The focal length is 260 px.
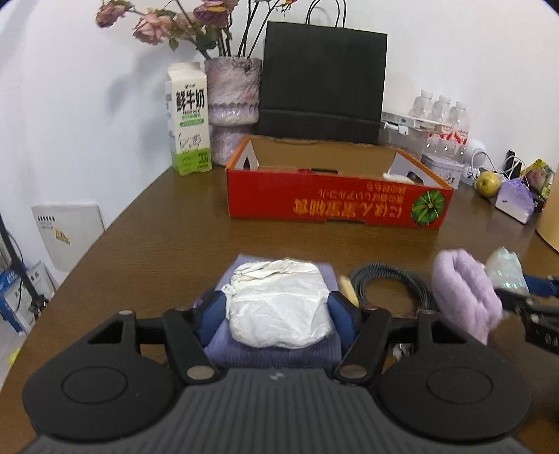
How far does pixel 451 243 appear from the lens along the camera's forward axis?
328 mm

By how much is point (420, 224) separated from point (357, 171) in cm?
22.8

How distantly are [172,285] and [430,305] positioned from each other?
0.25 meters

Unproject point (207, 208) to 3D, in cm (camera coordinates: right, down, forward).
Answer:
(-10.6, -3.7, 38.1)

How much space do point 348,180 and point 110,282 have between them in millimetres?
307

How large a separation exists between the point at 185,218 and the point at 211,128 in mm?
276

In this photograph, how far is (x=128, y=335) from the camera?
7.4cm

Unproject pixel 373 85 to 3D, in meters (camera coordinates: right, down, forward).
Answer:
(0.195, -0.303, 0.446)

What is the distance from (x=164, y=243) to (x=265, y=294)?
20.9 centimetres

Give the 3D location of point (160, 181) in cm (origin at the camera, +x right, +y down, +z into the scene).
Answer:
(-23.3, -10.3, 47.6)

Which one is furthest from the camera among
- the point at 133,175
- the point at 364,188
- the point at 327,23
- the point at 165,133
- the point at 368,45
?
the point at 133,175

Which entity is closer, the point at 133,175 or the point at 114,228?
the point at 114,228

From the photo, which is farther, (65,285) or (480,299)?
(65,285)

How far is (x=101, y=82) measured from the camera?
52.4 cm

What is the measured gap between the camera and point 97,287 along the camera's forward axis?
22.7cm

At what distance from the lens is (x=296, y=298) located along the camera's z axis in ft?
0.46

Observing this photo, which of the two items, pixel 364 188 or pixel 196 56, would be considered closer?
pixel 364 188

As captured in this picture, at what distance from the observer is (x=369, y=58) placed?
0.42 meters

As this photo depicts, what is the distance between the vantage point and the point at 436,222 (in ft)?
1.15

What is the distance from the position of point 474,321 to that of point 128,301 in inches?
11.78

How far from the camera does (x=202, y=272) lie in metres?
0.26

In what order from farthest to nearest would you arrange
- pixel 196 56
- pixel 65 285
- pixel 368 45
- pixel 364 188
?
pixel 196 56 > pixel 368 45 > pixel 364 188 > pixel 65 285

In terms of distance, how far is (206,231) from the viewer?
328 millimetres
